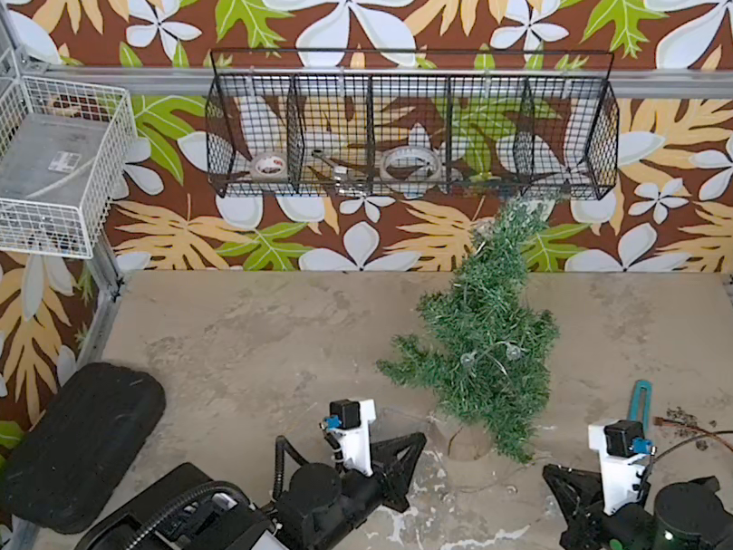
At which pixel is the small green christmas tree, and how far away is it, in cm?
(482, 357), 78.4 cm
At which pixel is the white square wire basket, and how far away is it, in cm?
(38, 163), 87.5 cm
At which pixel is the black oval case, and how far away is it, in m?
(69, 465), 0.911 m
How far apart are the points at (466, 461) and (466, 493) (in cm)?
4.7
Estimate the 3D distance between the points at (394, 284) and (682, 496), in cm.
73.1
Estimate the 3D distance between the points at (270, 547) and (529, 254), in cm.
80.8
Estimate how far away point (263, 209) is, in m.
1.17
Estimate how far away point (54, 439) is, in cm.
94.6
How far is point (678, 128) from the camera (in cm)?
103.1
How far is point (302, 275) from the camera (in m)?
1.26
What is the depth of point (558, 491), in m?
0.75
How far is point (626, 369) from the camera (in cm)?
111.6
